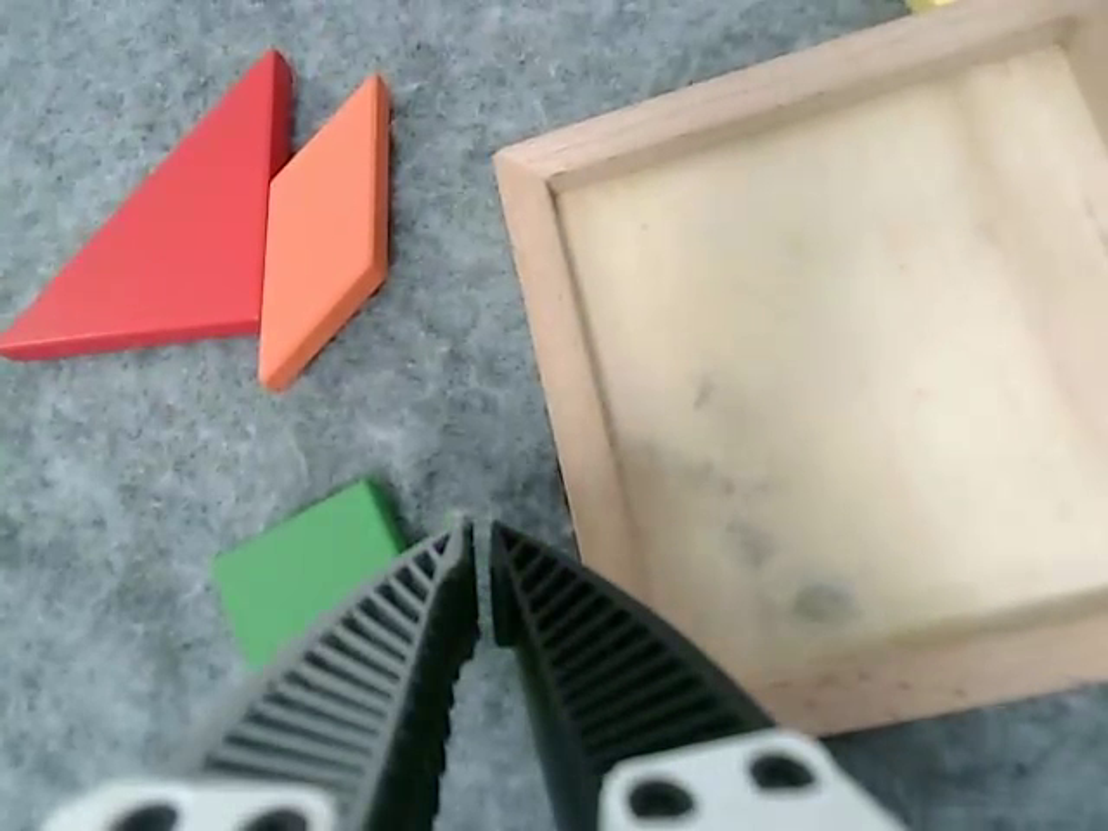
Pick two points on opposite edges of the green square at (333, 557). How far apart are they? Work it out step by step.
Actual size ≈ 3.7 cm
Edge pixels: (225, 617), (401, 521)
Size in pixels = √((401 - 225)² + (617 - 521)²) = 200 px
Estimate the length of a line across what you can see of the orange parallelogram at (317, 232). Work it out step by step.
Actual size ≈ 2.7 cm
Edge pixels: (266, 229), (389, 238)
Size in pixels = √((389 - 266)² + (238 - 229)²) = 123 px
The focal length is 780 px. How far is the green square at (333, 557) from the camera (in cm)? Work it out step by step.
Depth = focal length × actual size / size in pixels = 780 × 3.7 / 200 = 14.4 cm
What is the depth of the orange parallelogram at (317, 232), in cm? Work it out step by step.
Depth = focal length × actual size / size in pixels = 780 × 2.7 / 123 = 17.1 cm
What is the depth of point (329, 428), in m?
0.160
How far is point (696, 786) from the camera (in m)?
0.070
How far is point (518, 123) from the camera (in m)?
0.166
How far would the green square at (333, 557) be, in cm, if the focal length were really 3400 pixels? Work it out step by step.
Depth = focal length × actual size / size in pixels = 3400 × 3.7 / 200 = 62.9 cm
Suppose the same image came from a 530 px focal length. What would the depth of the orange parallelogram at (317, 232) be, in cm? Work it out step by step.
Depth = focal length × actual size / size in pixels = 530 × 2.7 / 123 = 11.6 cm
